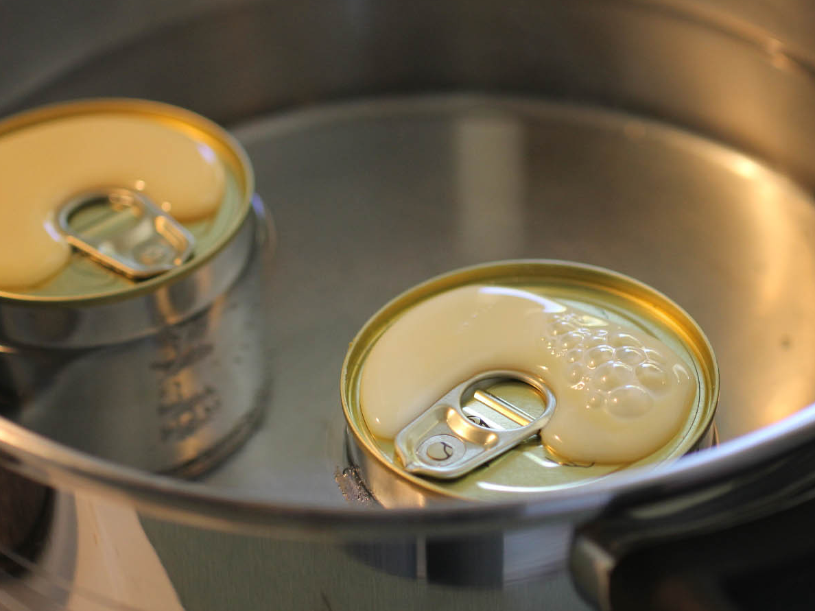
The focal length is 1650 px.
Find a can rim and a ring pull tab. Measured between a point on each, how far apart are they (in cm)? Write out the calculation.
Can rim: pixel (528, 273), depth ≈ 36.0 cm
Ring pull tab: pixel (471, 430), depth ≈ 32.0 cm
Difference in the image plane ≈ 3.3 cm
Depth difference = 36.0 - 32.0 = 4.0 cm
Total distance = √(difference in the image plane² + depth difference²) = √(3.3² + 4.0²) = 5.2 cm
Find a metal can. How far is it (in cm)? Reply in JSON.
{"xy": [527, 454], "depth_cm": 31.9}
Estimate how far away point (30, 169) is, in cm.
38.1
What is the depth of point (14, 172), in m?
0.379
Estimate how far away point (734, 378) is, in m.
0.371
